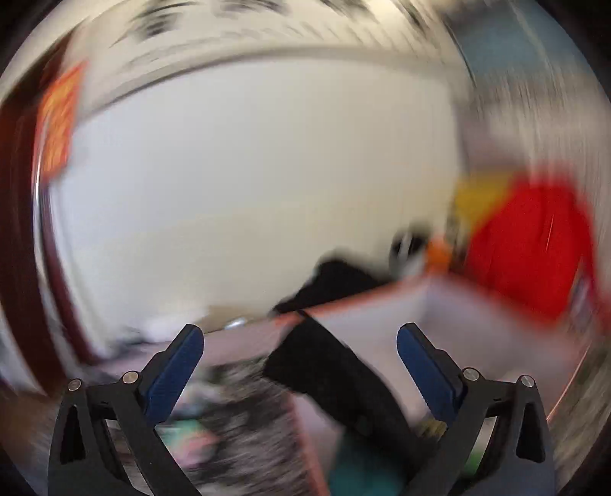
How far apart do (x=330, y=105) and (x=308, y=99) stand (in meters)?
0.07

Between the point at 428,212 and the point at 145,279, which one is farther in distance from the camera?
the point at 428,212

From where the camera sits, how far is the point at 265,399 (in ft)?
0.98

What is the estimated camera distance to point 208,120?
547mm

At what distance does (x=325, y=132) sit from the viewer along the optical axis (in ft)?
2.01

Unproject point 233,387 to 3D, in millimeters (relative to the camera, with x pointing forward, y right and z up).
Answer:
(331, -108, -209)

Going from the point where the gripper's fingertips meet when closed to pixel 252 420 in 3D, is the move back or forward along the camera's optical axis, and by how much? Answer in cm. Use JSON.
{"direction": "forward", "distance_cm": 13.5}

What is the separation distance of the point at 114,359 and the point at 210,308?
1.150 ft

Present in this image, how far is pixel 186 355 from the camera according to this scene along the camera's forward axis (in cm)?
8.7

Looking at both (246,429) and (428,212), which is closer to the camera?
(246,429)

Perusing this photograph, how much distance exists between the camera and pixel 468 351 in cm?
30.0

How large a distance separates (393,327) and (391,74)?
83.0 cm

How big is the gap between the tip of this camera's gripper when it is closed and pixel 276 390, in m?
0.25

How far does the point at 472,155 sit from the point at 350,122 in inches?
20.26

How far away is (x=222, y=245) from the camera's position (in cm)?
62.2

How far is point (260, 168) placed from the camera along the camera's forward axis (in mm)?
603

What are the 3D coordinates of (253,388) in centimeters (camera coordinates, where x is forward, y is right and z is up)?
(32.6, -7.3, -20.3)

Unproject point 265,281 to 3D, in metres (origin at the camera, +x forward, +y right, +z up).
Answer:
(0.664, -0.097, -0.062)

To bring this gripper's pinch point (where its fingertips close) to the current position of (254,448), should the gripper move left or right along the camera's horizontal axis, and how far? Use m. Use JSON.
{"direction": "left", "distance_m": 0.057}

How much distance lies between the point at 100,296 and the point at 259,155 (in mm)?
687

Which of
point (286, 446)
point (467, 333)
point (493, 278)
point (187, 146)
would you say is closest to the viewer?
point (286, 446)

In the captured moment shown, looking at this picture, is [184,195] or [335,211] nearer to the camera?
[184,195]

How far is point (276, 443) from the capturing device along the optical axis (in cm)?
22.2

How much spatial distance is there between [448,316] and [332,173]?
1.596 feet

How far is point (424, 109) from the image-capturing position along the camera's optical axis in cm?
64.7

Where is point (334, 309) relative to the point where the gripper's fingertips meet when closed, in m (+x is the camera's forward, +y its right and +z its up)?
(0.222, 0.052, -0.039)

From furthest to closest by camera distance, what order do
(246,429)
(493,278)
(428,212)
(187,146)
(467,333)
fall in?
(428,212), (187,146), (493,278), (467,333), (246,429)
